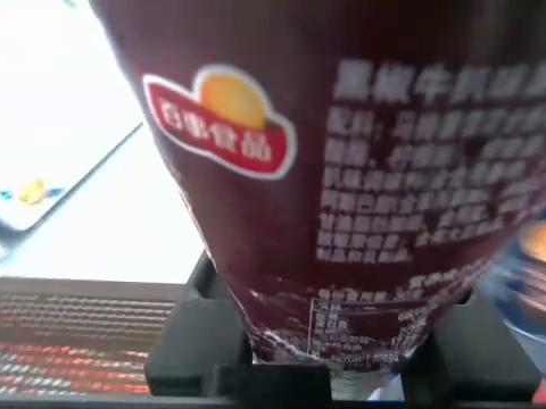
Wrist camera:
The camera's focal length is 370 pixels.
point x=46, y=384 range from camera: 39cm
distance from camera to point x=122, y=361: 39cm
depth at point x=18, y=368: 39cm
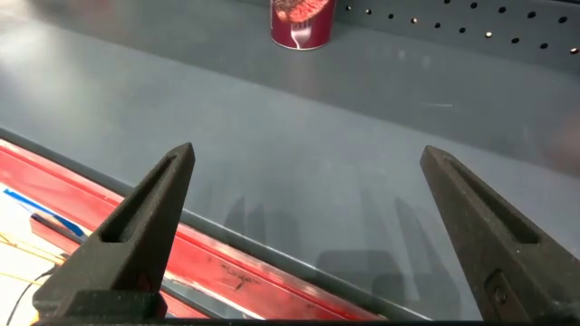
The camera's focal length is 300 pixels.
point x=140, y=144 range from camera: 21cm
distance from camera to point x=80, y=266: 7cm
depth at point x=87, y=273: 7cm
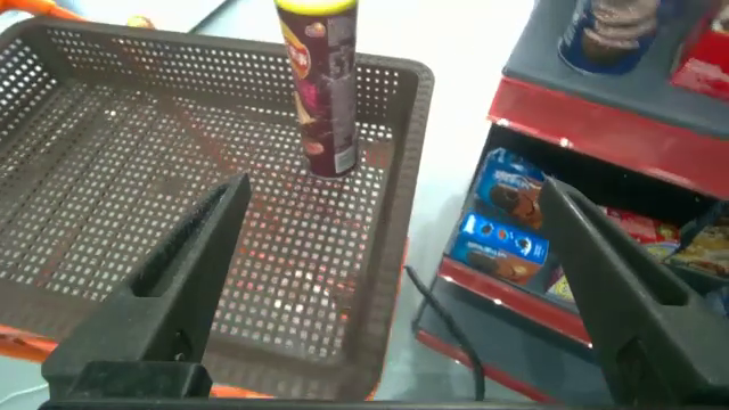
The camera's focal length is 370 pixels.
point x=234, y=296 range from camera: 36cm
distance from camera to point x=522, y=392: 102cm
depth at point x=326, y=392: 27cm
